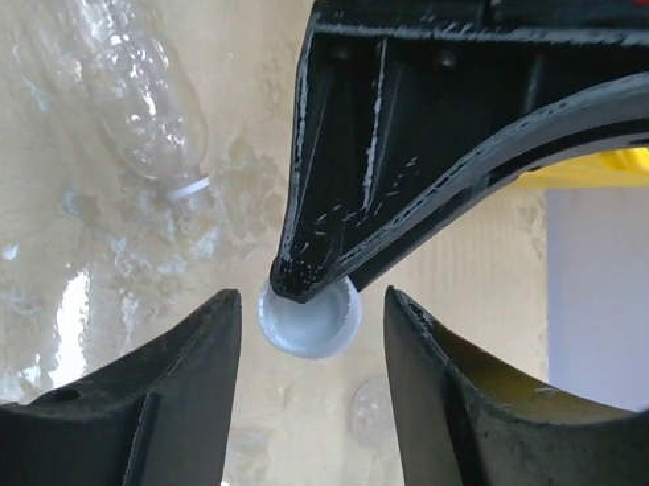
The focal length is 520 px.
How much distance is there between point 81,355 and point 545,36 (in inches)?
12.93

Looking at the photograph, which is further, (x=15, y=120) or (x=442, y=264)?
(x=442, y=264)

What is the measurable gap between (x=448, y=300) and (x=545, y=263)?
18.9 centimetres

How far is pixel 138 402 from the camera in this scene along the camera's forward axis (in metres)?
0.07

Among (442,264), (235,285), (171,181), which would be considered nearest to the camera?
(171,181)

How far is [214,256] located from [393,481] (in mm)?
280

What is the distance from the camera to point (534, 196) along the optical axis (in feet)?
2.14

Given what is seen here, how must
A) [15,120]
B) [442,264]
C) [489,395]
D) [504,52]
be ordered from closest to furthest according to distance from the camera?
[489,395] → [504,52] → [15,120] → [442,264]

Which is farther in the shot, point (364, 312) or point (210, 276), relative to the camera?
point (364, 312)

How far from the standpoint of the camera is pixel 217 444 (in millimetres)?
116

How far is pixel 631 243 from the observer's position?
23.35 inches

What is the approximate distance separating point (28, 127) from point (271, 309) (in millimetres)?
258

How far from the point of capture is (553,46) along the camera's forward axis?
0.383 feet

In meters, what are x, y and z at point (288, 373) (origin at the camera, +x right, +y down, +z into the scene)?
(-0.030, 0.108, 0.431)

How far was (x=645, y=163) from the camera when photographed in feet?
0.96

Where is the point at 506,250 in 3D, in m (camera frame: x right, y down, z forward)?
(0.214, 0.008, 0.614)

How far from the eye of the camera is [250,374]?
41.1 cm

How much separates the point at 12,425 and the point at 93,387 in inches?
1.48

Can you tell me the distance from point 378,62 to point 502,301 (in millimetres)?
520

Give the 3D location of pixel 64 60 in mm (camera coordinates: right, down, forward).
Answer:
(-173, -121, 338)

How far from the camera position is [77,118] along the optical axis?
0.34 m

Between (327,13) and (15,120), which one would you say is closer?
(327,13)

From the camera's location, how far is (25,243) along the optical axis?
1.055ft
